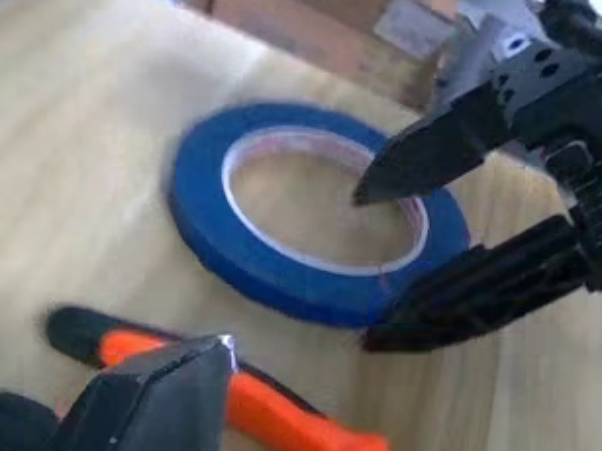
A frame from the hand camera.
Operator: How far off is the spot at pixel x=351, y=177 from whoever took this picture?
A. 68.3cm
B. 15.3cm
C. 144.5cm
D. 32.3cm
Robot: D
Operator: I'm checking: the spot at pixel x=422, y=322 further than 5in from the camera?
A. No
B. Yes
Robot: B
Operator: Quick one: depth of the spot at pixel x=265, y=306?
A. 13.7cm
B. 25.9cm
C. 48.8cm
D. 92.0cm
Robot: B
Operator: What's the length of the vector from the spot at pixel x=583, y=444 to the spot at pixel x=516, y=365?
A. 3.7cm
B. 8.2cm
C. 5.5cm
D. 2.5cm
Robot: A
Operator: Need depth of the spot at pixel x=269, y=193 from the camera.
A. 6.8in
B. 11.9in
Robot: B
